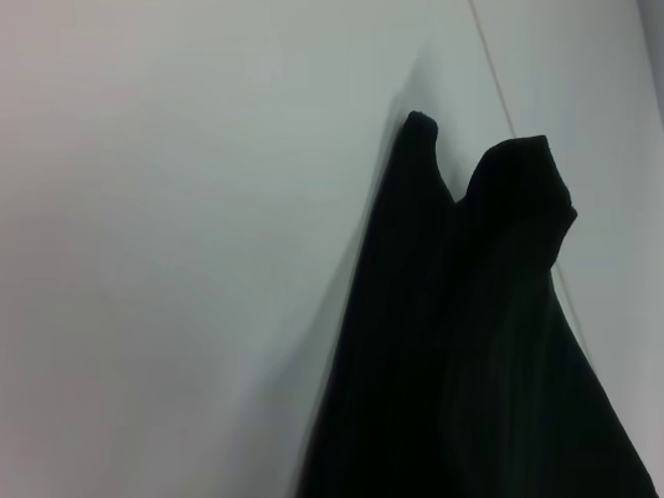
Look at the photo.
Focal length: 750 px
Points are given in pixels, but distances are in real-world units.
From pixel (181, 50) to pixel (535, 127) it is 309 millimetres.
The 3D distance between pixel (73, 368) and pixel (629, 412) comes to 553 millimetres.
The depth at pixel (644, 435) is 647 millimetres.
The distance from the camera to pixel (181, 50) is 169 millimetres.
